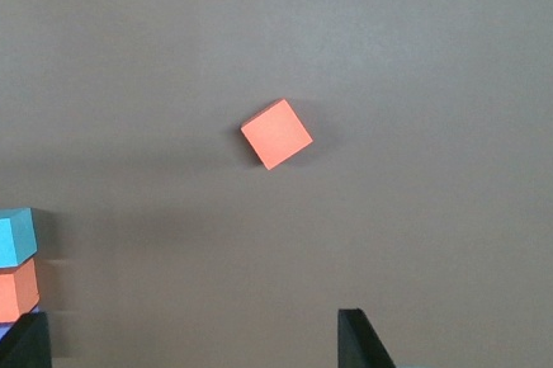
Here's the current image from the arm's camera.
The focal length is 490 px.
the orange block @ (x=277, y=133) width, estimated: 6.3 cm
